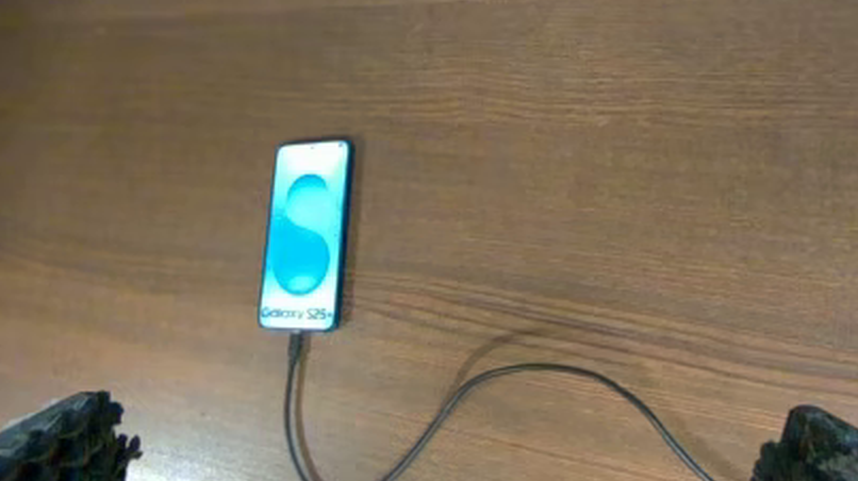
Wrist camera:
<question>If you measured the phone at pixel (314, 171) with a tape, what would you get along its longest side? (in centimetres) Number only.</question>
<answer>15.6</answer>
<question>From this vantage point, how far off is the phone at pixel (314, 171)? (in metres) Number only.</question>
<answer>0.585</answer>
